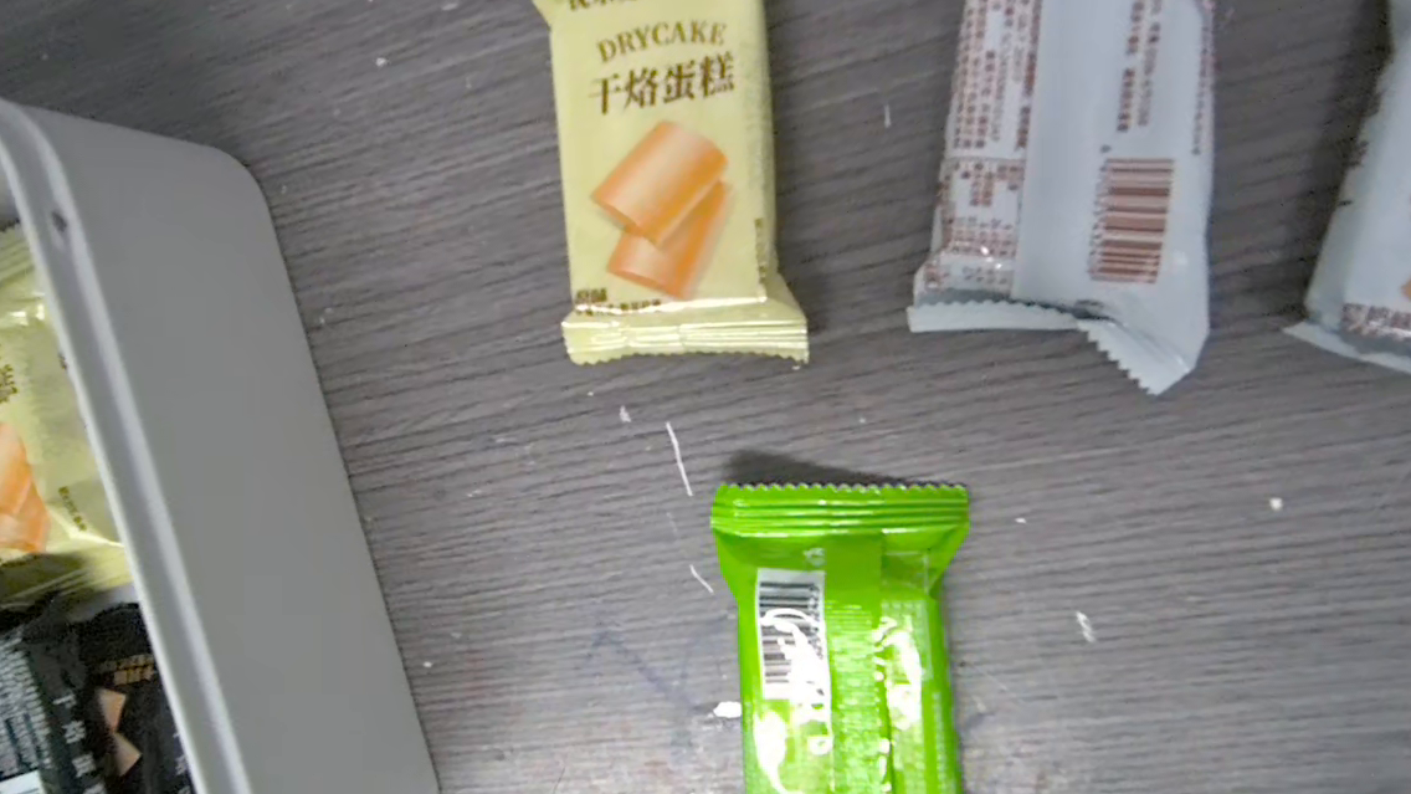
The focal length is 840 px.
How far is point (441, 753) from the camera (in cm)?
21.8
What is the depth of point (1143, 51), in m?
0.147
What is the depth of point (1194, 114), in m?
0.146
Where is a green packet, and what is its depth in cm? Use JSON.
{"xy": [837, 558], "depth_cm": 17.7}
